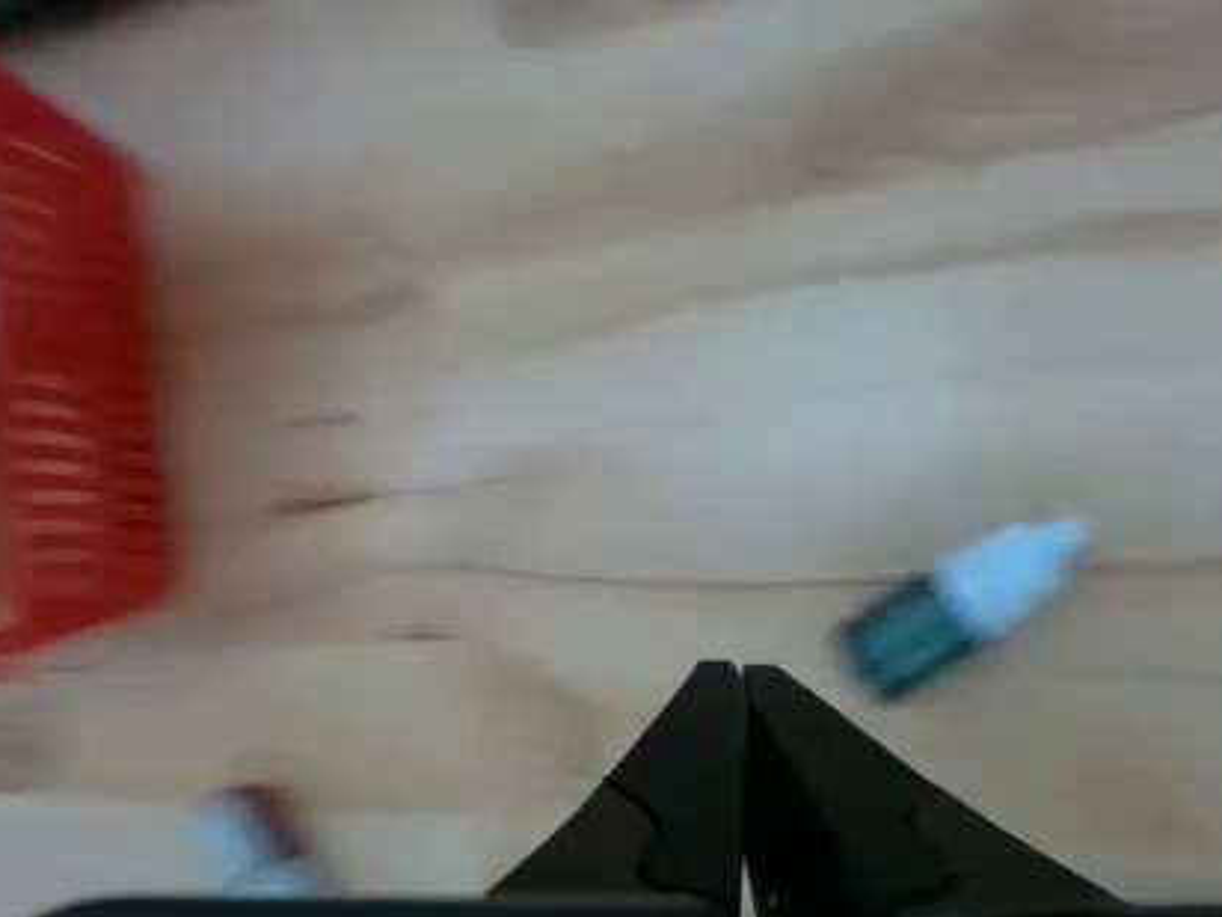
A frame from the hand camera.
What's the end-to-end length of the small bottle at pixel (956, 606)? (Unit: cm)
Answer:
around 4.9 centimeters
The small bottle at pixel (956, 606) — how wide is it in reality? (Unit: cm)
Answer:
around 1.8 centimeters
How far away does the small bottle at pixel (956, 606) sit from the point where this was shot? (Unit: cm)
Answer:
around 17.4 centimeters
